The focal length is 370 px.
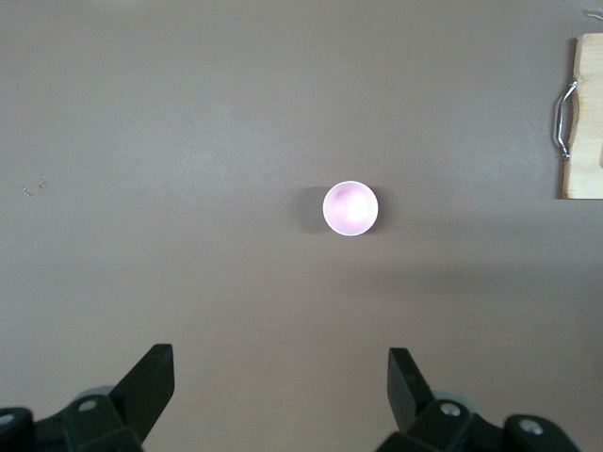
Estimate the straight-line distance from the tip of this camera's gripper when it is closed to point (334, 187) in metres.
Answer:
0.42

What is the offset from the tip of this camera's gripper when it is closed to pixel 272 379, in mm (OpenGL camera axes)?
(-45, -198, -472)

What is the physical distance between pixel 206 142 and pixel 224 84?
3.80 inches

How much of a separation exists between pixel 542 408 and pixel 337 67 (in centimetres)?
65.6

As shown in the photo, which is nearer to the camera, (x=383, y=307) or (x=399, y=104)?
(x=399, y=104)

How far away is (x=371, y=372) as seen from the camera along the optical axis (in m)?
0.62

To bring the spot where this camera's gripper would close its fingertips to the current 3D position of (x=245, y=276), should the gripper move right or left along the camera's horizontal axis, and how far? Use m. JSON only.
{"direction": "left", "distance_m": 0.089}

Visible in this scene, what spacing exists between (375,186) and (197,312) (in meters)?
0.37

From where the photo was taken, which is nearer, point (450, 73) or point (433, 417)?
point (433, 417)

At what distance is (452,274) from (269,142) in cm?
36.6

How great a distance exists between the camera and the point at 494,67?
21.70 inches

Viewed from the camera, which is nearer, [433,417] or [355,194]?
[433,417]

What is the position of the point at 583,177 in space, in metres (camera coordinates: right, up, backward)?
(0.424, 0.080, -0.550)

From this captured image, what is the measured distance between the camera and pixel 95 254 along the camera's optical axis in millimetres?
629

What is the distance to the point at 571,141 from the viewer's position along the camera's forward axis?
21.58 inches

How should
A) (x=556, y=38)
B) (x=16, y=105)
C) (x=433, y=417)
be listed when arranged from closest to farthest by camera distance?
(x=433, y=417)
(x=556, y=38)
(x=16, y=105)

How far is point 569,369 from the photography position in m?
0.60

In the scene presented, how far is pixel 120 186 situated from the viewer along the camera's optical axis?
61.2cm

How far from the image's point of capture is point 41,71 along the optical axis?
59.6 cm

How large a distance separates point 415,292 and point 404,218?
0.405 ft

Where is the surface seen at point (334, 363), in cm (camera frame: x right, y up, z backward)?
(5.1, -22.8, -62.5)

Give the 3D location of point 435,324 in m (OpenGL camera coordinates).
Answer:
(0.219, -0.157, -0.606)

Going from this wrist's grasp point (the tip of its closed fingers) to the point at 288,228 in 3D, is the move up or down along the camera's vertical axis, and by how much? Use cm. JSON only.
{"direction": "up", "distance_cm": 6.5}

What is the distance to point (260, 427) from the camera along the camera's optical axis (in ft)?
2.13

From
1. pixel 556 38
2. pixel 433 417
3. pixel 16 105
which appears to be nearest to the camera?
pixel 433 417

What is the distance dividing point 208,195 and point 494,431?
0.56m

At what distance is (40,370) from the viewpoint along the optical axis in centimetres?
66.2
